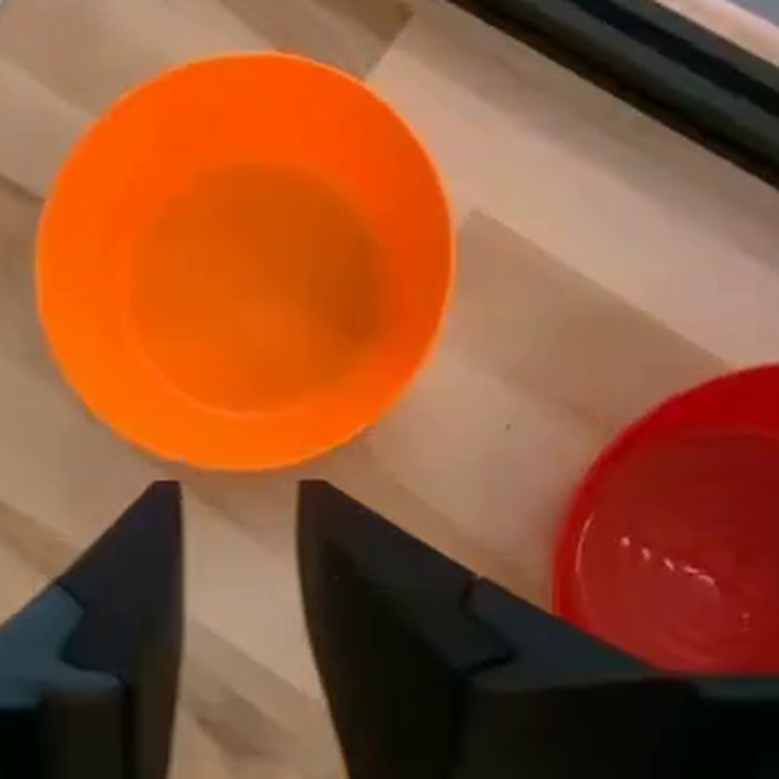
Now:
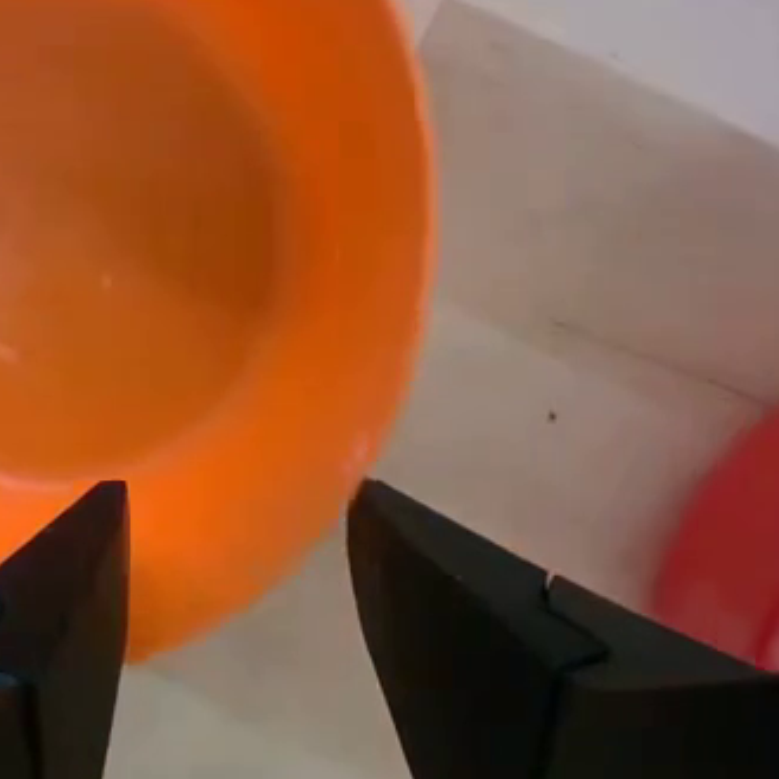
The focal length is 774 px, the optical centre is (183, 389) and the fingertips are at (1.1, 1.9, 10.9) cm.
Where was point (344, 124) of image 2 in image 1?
[417, 253]
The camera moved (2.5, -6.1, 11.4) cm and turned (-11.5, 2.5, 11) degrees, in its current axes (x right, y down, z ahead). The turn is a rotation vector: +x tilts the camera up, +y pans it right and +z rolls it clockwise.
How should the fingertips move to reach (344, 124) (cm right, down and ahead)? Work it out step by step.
In image 1: (417, 253)
Lens distortion: small
Corrected for the turn = (417, 253) rotated by (11.5, -2.5, -11) degrees = (347, 46)
Shift in y = 46 - 124 = -78 px
Pixels from centre = 46 - 389 = -343 px
Depth = (focal length * move down - pixels from centre * move ahead) / shift = (774 * (-6.1) - (-343) * 11.4) / (-78) = (-4721.4 - (-3910.2)) / (-78) = -811.2 / (-78) = 10.4 cm
Right of the camera = (x - centre x) * depth / focal length = (344 - 183) * 10.4 / 774 = 2.2 cm
Down from the camera = (y - centre y) * depth / focal length = (124 - 389) * 10.4 / 774 = -3.6 cm
From the fingertips = (right, down, depth) - fingertips = (2.2, -3.6, 10.4) - (1.1, 1.9, 10.9) = (1.1, -5.5, -0.5) cm
Is that point where the fingertips would close? no
